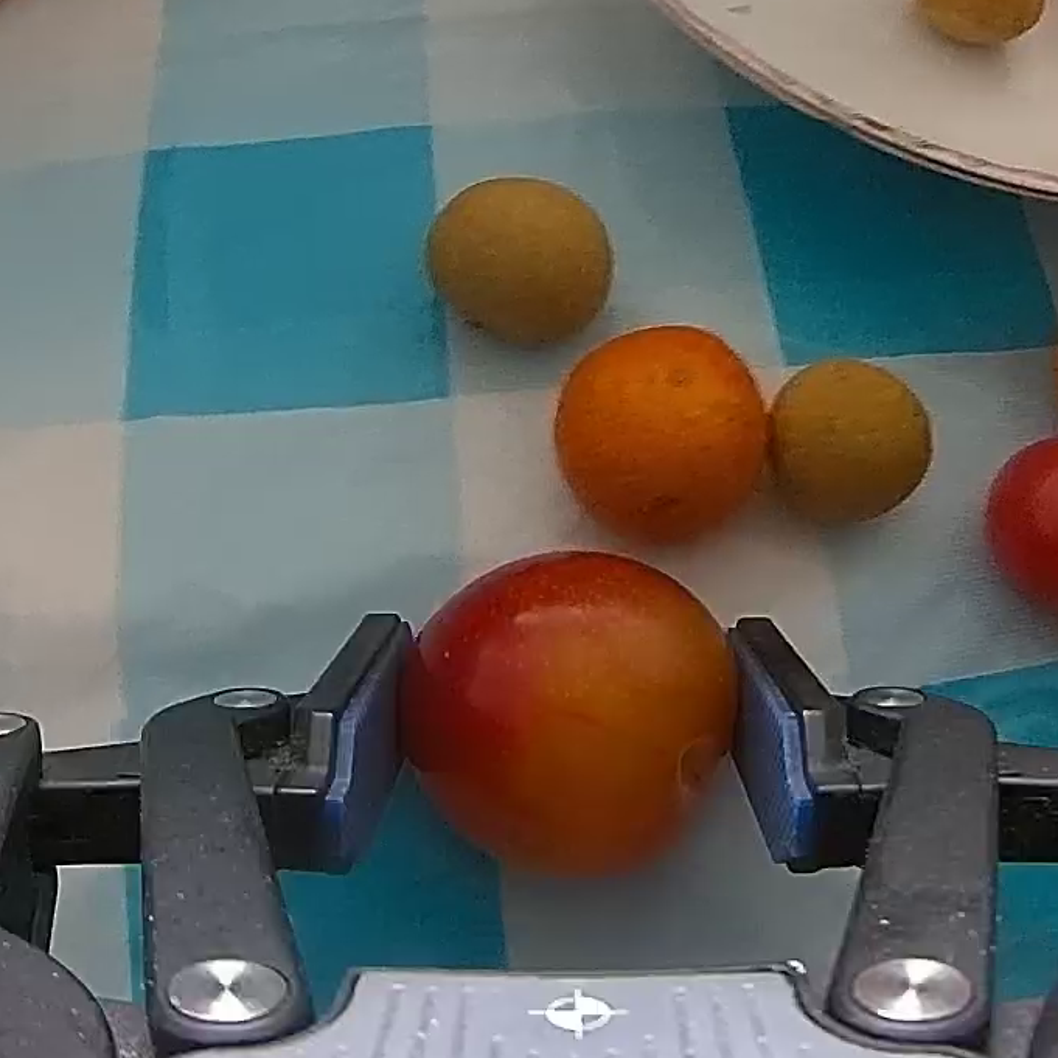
If pixel rows were numbered from the bottom of the photo upward, which of the small yellow-green fruit at x=515, y=252 or the orange fruit at x=661, y=428 would sit on a lower-numbered row?
Answer:
the orange fruit
If objects were handed over in order from the top of the image to the bottom, which of the orange fruit at x=661, y=428 or the small yellow-green fruit at x=515, y=252 would be handed over last?
Answer:
the orange fruit
